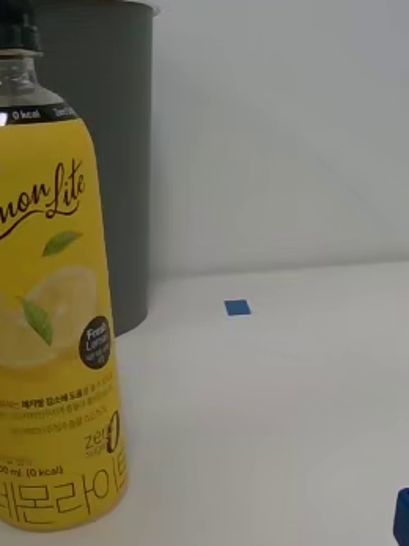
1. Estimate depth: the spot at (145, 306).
50.7cm
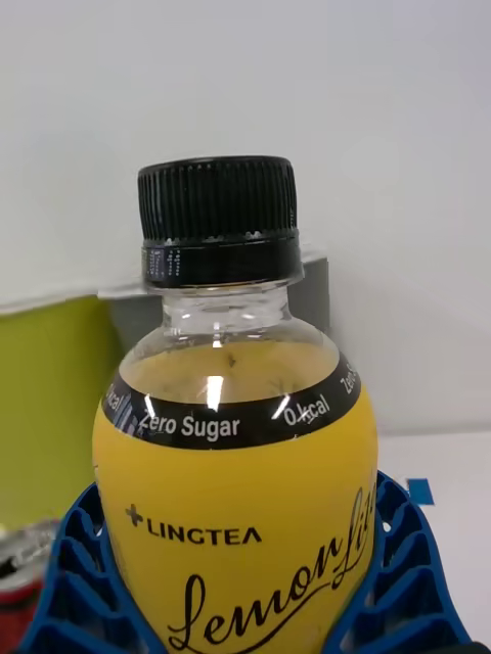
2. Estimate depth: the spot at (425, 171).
37.9cm
